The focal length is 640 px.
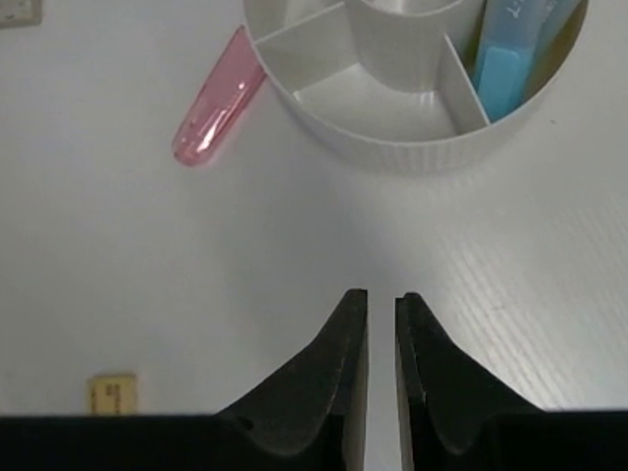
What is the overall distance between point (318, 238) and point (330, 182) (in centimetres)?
3.2

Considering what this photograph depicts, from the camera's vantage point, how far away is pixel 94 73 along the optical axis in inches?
14.97

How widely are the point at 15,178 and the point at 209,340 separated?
14.7 centimetres

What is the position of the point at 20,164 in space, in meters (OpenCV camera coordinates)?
(-0.166, -0.041, 0.383)

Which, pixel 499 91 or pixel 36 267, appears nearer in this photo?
pixel 499 91

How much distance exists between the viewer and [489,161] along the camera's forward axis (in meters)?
0.335

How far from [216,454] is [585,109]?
1.104 ft

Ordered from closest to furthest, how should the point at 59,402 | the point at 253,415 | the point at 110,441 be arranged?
the point at 110,441
the point at 253,415
the point at 59,402

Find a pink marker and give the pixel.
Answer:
(219, 104)

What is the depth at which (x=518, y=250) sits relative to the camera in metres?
0.329

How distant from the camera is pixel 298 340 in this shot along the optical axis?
1.134ft

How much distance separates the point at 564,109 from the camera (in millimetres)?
331

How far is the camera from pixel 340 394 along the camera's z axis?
0.294 ft

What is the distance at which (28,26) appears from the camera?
0.391 m

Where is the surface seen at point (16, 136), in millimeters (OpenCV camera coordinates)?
(-169, -57, 385)

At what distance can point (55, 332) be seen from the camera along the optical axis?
370 millimetres

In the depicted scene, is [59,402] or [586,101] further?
[59,402]

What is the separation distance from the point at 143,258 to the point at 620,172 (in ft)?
0.867

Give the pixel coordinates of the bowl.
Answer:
[364, 133]
